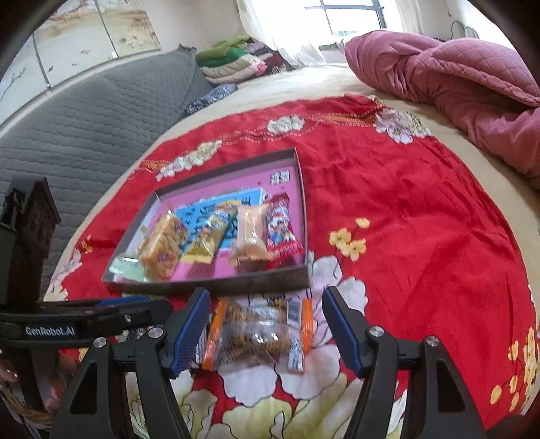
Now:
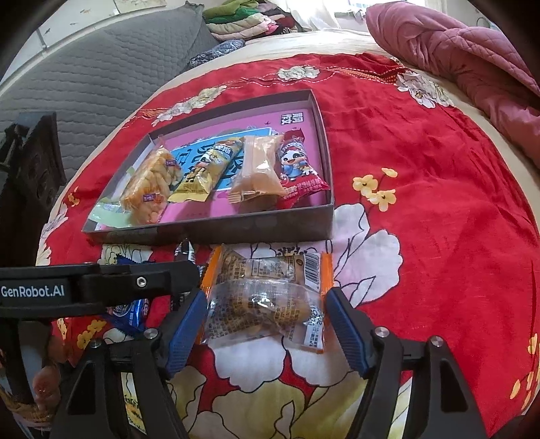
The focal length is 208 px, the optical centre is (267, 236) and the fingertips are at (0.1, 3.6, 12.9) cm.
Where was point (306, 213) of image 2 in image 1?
[288, 271]
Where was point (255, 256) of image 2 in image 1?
[252, 304]
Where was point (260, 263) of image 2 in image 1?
[253, 310]
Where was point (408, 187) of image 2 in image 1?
[379, 234]
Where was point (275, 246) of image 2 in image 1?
[267, 296]
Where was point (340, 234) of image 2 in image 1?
[318, 283]
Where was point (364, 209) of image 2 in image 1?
[337, 261]
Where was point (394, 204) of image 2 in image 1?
[364, 253]
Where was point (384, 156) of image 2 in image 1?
[358, 208]
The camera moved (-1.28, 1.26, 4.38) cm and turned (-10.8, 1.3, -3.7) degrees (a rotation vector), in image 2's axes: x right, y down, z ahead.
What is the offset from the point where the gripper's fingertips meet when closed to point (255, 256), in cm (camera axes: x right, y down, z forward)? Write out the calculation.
Same point in image 1: (252, 304)
Lens distortion: too large to triangulate
Depth by eye ≈ 15.2 cm
Right of the camera = (x − centre x) × depth / focal length = (255 − 267) × 15.2 / 208 = -0.9 cm
Down from the camera = (y − centre y) × depth / focal length = (256 − 236) × 15.2 / 208 = 1.5 cm
Offset = (right, down, depth) − fingertips = (-0.9, 1.5, 15.2) − (0.1, 3.6, 12.9) = (-1.0, -2.1, 2.3) cm
Between the fingers? no
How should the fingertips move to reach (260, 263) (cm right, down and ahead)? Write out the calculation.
Same point in image 1: (253, 310)
Lens distortion: too large to triangulate
Depth by eye ≈ 12.2 cm
Right of the camera = (x − centre x) × depth / focal length = (260 − 267) × 12.2 / 208 = -0.4 cm
Down from the camera = (y − centre y) × depth / focal length = (263 − 236) × 12.2 / 208 = 1.6 cm
Offset = (right, down, depth) − fingertips = (-0.4, 1.6, 12.2) − (0.1, 3.6, 12.9) = (-0.5, -2.0, -0.7) cm
Between the fingers? no
